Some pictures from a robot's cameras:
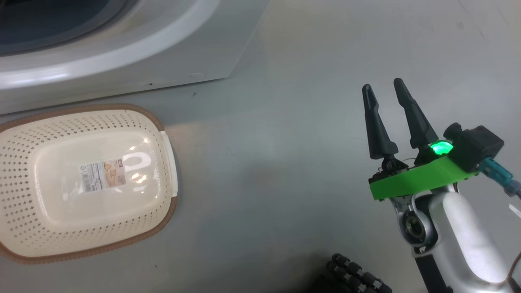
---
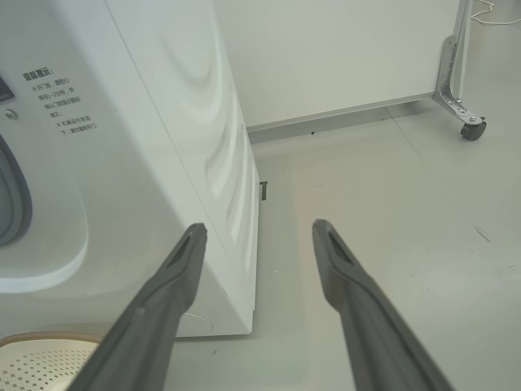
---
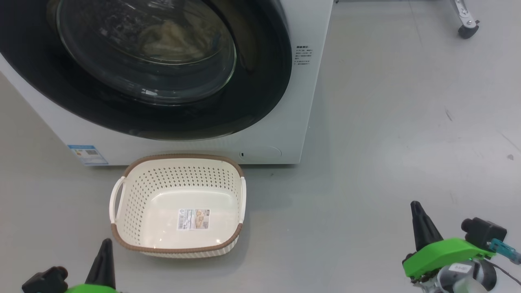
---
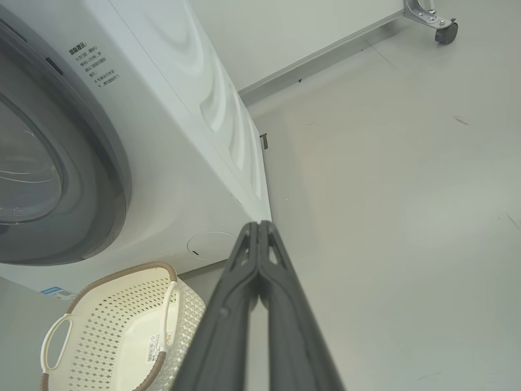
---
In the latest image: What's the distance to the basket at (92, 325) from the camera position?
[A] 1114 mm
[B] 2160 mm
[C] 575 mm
C
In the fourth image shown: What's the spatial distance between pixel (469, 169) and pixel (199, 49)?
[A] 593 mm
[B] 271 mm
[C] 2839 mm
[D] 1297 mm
A
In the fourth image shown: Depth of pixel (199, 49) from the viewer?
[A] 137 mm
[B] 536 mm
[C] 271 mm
B
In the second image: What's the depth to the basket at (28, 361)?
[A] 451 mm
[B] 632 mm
A
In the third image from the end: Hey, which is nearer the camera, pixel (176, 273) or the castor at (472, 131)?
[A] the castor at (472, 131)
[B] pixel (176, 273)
B
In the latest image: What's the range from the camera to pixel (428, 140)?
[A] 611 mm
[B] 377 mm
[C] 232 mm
A
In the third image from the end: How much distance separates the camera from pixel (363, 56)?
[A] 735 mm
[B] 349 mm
A
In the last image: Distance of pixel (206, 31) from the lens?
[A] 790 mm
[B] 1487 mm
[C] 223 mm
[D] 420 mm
A
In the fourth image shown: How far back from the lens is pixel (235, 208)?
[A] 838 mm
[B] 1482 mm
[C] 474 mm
C
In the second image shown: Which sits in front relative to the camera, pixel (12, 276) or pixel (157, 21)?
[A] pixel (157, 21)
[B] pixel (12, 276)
A
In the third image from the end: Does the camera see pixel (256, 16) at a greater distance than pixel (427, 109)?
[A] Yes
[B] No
B
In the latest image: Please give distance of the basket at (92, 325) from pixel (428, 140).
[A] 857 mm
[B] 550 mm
A
